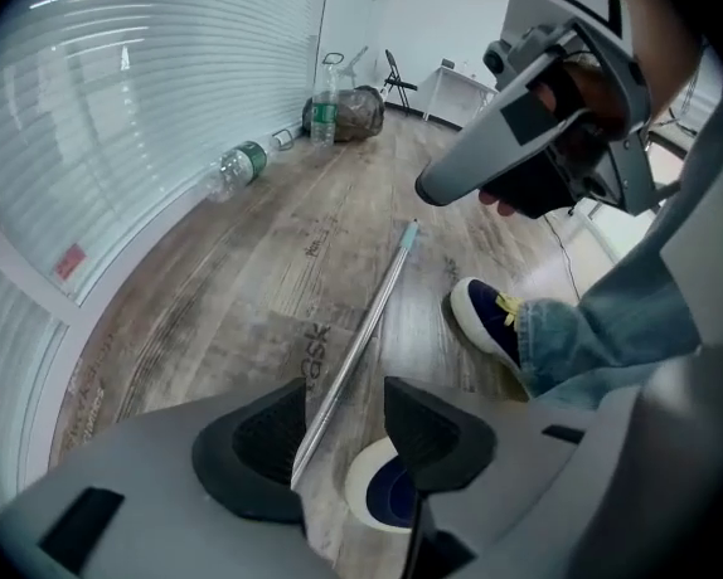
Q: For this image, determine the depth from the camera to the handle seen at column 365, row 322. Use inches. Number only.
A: 9.4
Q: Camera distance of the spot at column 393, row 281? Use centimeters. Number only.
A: 29.1
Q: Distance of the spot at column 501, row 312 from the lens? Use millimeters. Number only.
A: 239
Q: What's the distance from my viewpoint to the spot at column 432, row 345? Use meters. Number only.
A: 0.246
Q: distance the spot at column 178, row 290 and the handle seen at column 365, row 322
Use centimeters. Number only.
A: 27.0
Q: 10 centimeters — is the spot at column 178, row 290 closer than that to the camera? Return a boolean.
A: False
